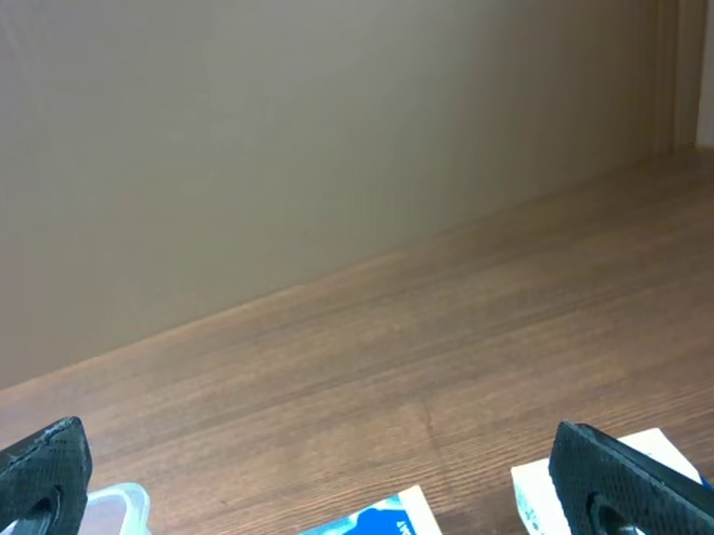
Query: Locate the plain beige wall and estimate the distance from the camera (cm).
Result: (234, 150), 55 centimeters
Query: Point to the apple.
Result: I can't see the apple here.
